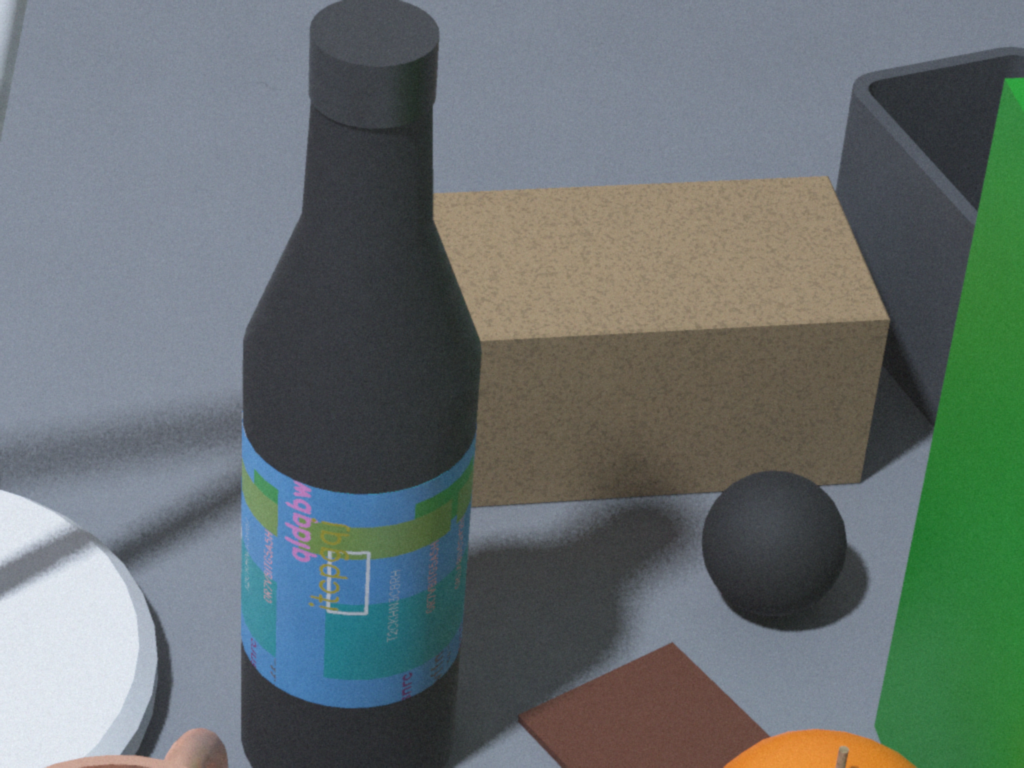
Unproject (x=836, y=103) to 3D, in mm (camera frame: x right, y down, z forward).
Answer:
(121, -105, 1077)

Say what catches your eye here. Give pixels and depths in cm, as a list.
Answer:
- ball (774, 543): 83.0 cm
- box (664, 336): 85.6 cm

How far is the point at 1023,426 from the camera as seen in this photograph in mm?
690

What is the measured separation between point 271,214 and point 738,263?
0.637 feet

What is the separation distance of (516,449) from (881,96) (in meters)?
0.181

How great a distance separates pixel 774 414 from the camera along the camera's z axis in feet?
2.897

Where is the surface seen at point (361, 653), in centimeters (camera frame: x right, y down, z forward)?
(-3.9, 7.0, 75.0)

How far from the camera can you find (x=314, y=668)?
755mm

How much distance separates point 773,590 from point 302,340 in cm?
19.9

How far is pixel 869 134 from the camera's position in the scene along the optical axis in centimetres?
93.1

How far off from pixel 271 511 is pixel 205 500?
0.512ft

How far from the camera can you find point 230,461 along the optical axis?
2.944ft

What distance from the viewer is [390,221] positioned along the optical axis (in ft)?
2.237

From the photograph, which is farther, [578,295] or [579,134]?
[579,134]

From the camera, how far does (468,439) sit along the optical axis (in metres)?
0.729

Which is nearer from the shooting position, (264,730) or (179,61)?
(264,730)

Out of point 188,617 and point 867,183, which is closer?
point 188,617

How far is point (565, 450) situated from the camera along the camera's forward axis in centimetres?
87.8
